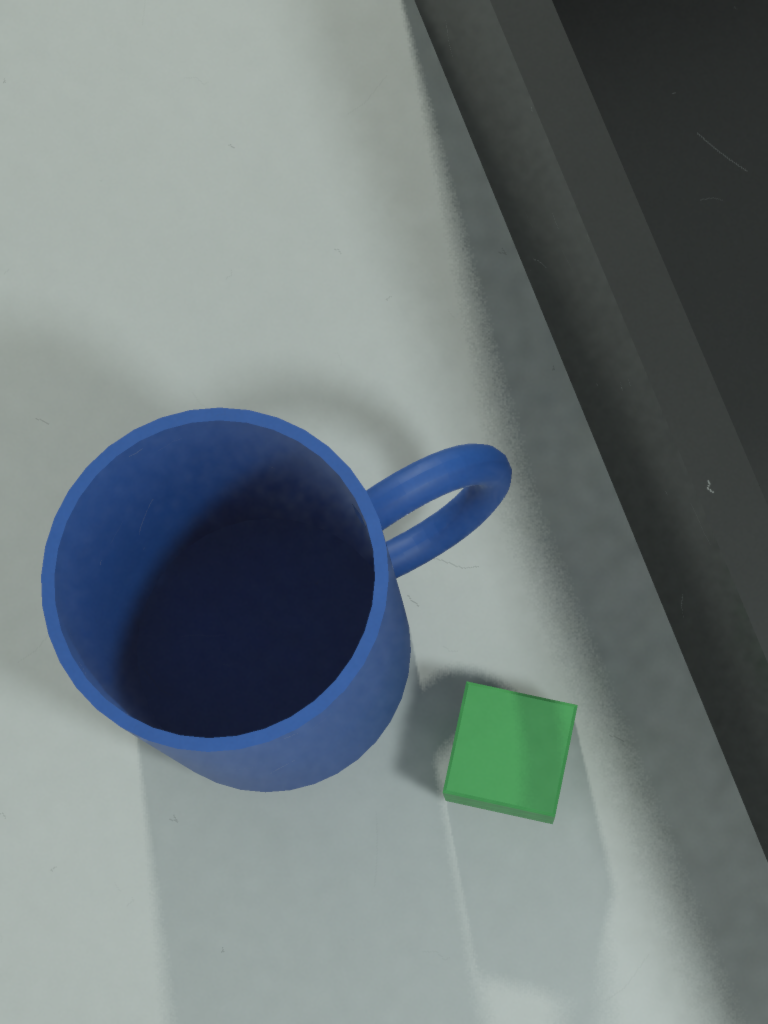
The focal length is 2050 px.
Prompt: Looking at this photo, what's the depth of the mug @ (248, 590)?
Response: 22.1 in

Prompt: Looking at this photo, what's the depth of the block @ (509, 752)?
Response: 20.6 in

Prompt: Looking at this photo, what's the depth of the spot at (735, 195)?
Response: 22.8 in

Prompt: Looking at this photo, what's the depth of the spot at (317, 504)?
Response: 20.8 in

